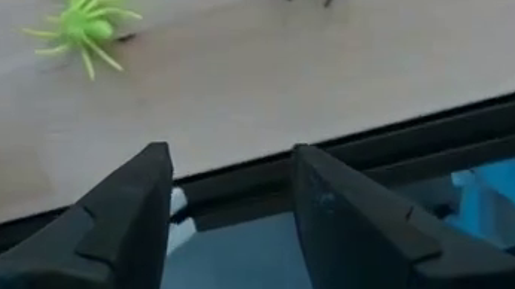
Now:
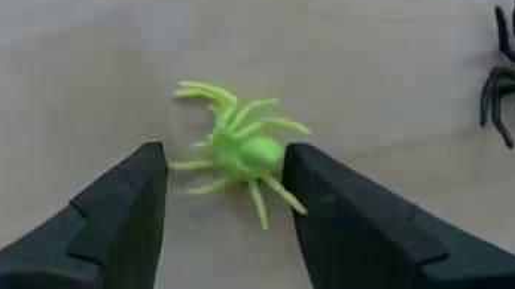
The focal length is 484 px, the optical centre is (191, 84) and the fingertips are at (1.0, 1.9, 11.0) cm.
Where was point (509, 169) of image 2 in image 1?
[297, 22]
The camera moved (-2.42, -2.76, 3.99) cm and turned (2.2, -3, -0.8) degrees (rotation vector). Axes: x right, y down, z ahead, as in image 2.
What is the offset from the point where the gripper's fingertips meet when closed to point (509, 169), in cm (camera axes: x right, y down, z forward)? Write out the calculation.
In image 1: (297, 22)
Lens distortion: small
With the camera's turn undone = (297, 22) rotated by (-2.2, 3, 0.8) degrees = (324, 42)
Parallax in x = 324 - 509 = -185 px
Pixels from centre = 324 - 191 = 133 px
Depth = (focal length * move right - pixels from centre * move ahead) / parallax = (484 * (-2.42) - 133 * 3.99) / (-185) = (-1171.28 - 530.67) / (-185) = -1701.95 / (-185) = 9.2 cm
Right of the camera = (x - centre x) * depth / focal length = (509 - 191) * 9.2 / 484 = 6.0 cm
Down from the camera = (y - centre y) * depth / focal length = (169 - 84) * 9.2 / 484 = 1.6 cm
Offset = (right, down, depth) - fingertips = (6.0, 1.6, 9.2) - (1.0, 1.9, 11.0) = (5.0, -0.3, -1.8) cm
Would closing now pinch that exact spot? no
